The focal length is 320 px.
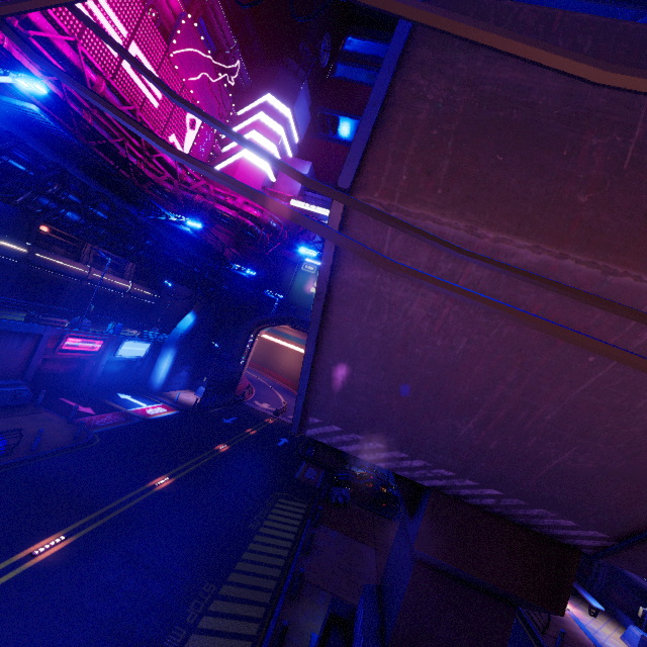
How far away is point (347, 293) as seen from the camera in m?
4.31

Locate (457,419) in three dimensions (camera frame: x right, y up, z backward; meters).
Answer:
(2.05, -1.46, -4.94)

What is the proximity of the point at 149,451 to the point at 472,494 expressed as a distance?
19.8 metres

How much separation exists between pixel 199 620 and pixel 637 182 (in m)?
14.8

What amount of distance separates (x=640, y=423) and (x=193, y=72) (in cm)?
3864

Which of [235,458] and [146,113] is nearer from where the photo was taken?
[235,458]

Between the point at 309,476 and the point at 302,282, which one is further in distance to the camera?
the point at 302,282

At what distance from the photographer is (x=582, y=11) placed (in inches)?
1828

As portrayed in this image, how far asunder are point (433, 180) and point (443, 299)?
1.35 metres

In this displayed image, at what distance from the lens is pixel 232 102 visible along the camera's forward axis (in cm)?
3591

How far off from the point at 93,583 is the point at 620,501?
14.0 meters

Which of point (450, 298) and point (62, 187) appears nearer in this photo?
point (450, 298)

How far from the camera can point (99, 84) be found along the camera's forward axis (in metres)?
21.1

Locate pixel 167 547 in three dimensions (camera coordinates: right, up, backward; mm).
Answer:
(-6163, -8836, -12766)

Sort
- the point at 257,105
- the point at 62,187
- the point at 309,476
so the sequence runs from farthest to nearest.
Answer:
the point at 257,105 > the point at 309,476 > the point at 62,187

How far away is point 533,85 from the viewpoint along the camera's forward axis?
349cm

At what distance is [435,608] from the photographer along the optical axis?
626cm

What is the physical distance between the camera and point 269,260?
3516 cm

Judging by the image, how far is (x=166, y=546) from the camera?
1280 cm

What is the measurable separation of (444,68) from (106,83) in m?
29.1

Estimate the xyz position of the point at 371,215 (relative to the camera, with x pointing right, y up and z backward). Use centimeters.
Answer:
(17, 38, -114)

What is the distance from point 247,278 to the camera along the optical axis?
25109 millimetres

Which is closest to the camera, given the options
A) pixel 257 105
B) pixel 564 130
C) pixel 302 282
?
pixel 564 130
